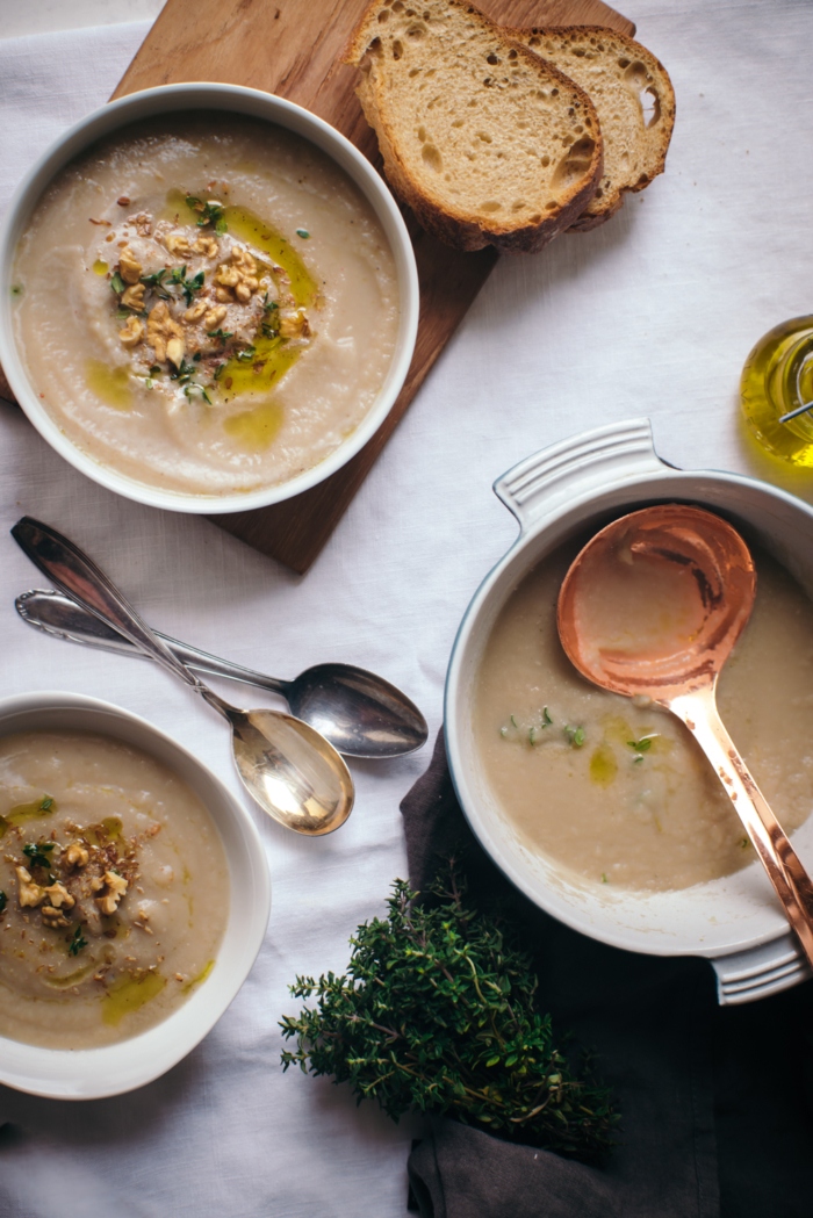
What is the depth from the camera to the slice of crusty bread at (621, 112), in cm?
80.0
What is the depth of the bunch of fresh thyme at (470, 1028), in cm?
75.3
